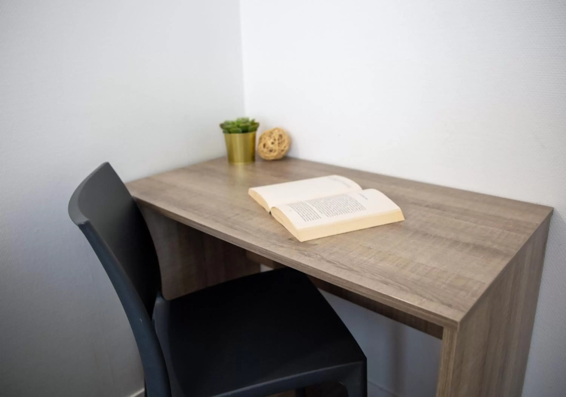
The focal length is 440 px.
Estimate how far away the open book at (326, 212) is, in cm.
93.1
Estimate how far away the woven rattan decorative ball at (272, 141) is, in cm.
136.9
